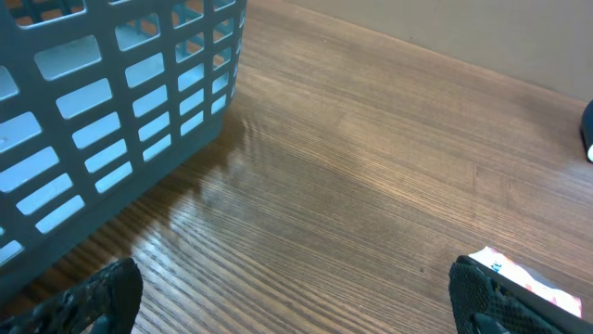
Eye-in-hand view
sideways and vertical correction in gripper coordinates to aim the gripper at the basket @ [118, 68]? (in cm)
9.1 cm left; 5.1 cm up
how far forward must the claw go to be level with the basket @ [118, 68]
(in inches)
around 3.5 in
